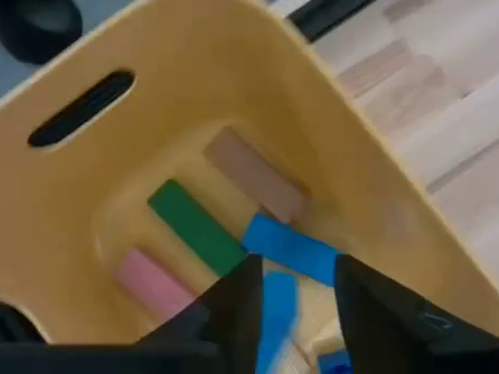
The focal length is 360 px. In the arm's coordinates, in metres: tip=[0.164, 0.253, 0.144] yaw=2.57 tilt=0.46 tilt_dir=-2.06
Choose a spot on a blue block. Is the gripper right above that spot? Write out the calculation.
Blue block: pixel (294, 251)
Where the gripper would land: (291, 255)
Gap right in the image ≈ 0.002 m
Gap up in the image ≈ 0.002 m
Image right, in the arm's axes = (cos(yaw), sin(yaw)) = (cos(2.57), sin(2.57)) = (-0.841, 0.541)
Image up, in the arm's axes = (-sin(yaw), cos(yaw)) = (-0.541, -0.841)
Move = gap right × image right + gap up × image up = 0.002 × (-0.841, 0.541) + 0.002 × (-0.541, -0.841) = (-0.003, -0.001) m
Goal = tip + move = (0.164, 0.253) + (-0.003, -0.001) = (0.161, 0.252) m
Length of the move = √((-0.003)² + (-0.001)²) = 0.003 m
Lined up (within 0.02 m)? 0.003 < 0.02, so yes
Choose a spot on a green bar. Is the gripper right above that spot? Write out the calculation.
Green bar: pixel (188, 218)
Where the gripper would land: (291, 255)
Gap right in the image ≈ -0.071 m
Gap up in the image ≈ 0.025 m
Image right, in the arm's axes = (cos(yaw), sin(yaw)) = (cos(2.57), sin(2.57)) = (-0.841, 0.541)
Image up, in the arm's axes = (-sin(yaw), cos(yaw)) = (-0.541, -0.841)
Move = gap right × image right + gap up × image up = -0.071 × (-0.841, 0.541) + 0.025 × (-0.541, -0.841) = (0.046, -0.059) m
Goal = tip + move = (0.164, 0.253) + (0.046, -0.059) = (0.210, 0.194) m
Length of the move = √(0.046² + (-0.059)²) = 0.075 m
Lined up (within 0.02 m)? 0.075 ≥ 0.02, so no
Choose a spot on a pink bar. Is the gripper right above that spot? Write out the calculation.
Pink bar: pixel (143, 276)
Where the gripper would land: (291, 255)
Gap right in the image ≈ -0.102 m
Gap up in the image ≈ -0.015 m
Image right, in the arm's axes = (cos(yaw), sin(yaw)) = (cos(2.57), sin(2.57)) = (-0.841, 0.541)
Image up, in the arm's axes = (-sin(yaw), cos(yaw)) = (-0.541, -0.841)
Move = gap right × image right + gap up × image up = -0.102 × (-0.841, 0.541) + (-0.015) × (-0.541, -0.841) = (0.094, -0.043) m
Goal = tip + move = (0.164, 0.253) + (0.094, -0.043) = (0.258, 0.210) m
Length of the move = √(0.094² + (-0.043)²) = 0.103 m
Lined up (within 0.02 m)? 0.103 ≥ 0.02, so no
